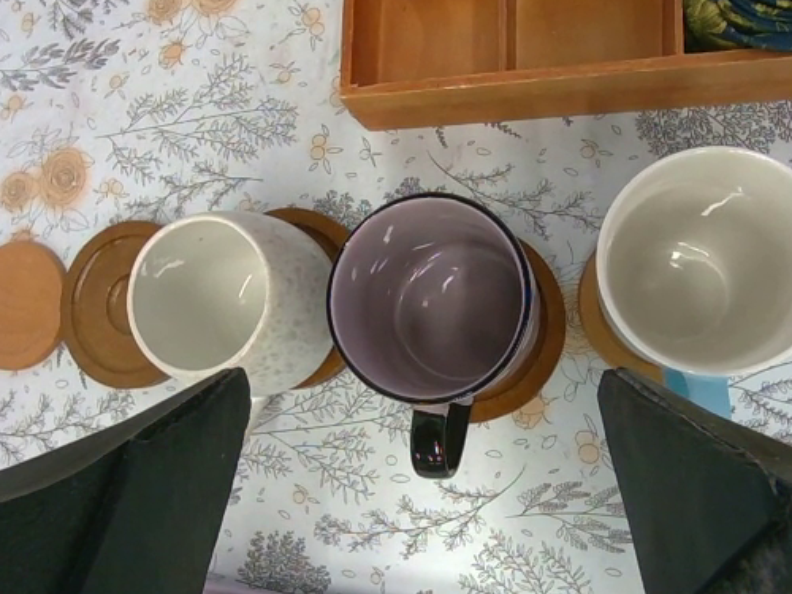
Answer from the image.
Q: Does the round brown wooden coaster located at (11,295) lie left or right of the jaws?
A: Horizontally, the round brown wooden coaster located at (11,295) is offset from the gripper to the left.
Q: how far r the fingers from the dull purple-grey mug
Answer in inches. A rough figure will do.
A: The dull purple-grey mug is located 8 in from the end effector's fingertips.
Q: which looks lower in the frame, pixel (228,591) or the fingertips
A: In the frame, pixel (228,591) appears lower than the fingertips.
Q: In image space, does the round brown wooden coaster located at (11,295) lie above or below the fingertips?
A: In the picture, the round brown wooden coaster located at (11,295) is above the fingertips.
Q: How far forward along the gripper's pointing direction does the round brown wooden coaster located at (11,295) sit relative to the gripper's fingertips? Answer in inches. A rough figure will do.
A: Moving straight along its axis, the tool tip reaches the level of the round brown wooden coaster located at (11,295) after 8 in.
